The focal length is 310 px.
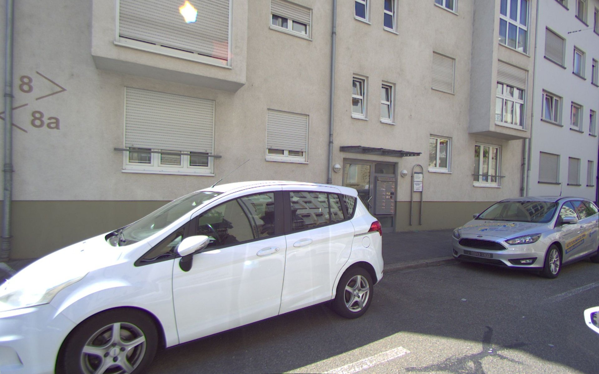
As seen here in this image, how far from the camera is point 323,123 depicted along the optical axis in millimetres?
8604

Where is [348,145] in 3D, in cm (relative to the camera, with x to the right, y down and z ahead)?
(131, -117, 853)

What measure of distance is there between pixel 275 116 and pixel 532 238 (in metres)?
6.03

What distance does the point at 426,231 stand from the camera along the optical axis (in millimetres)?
10143

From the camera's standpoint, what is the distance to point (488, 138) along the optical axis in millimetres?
12426

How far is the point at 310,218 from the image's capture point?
4305 millimetres

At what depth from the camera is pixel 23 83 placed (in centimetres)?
552

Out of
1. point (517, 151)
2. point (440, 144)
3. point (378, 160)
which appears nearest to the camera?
point (378, 160)

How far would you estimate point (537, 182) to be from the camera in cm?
1458

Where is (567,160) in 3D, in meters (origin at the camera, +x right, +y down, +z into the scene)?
(14.46, -1.49, 16.71)

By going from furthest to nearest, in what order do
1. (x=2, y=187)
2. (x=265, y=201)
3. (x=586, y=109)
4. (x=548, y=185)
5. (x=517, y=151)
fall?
(x=586, y=109)
(x=548, y=185)
(x=517, y=151)
(x=2, y=187)
(x=265, y=201)

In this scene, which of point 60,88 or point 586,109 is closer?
point 60,88

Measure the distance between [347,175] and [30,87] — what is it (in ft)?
29.6

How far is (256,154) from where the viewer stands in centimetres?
769

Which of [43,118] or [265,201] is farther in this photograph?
[43,118]

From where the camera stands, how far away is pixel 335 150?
28.9 feet

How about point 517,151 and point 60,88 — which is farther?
point 517,151

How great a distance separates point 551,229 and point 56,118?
949 cm

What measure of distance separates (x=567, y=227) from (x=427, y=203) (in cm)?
486

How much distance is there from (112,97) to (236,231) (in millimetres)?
4345

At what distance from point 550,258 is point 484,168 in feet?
25.8

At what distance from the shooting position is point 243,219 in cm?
416

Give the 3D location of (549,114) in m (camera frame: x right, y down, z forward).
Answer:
(12.67, -3.66, 15.70)
